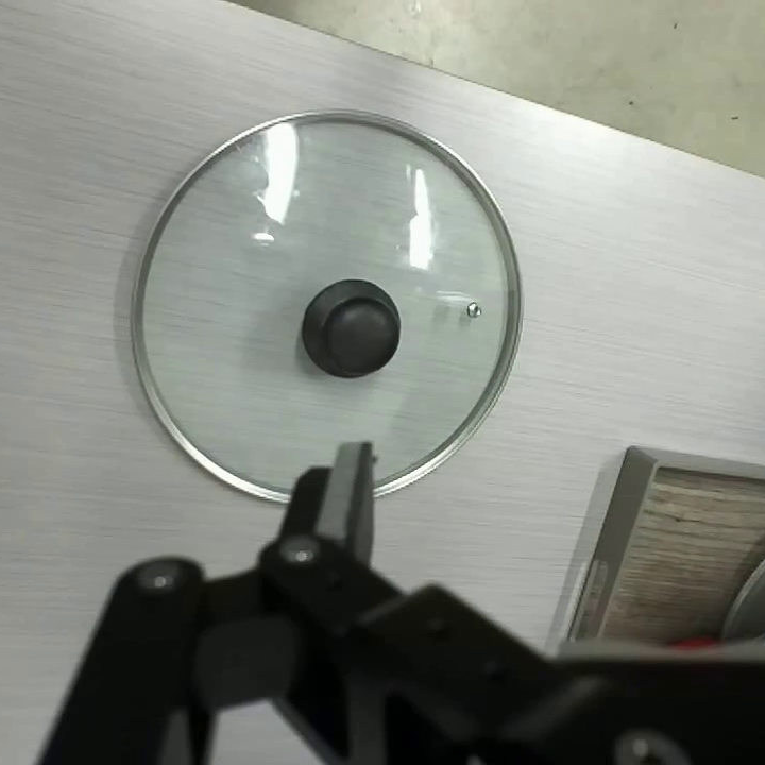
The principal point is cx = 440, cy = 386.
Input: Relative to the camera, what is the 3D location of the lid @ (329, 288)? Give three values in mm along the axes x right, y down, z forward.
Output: (-62, -57, 462)
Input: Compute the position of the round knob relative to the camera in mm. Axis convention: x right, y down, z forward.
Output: (-47, -34, 452)
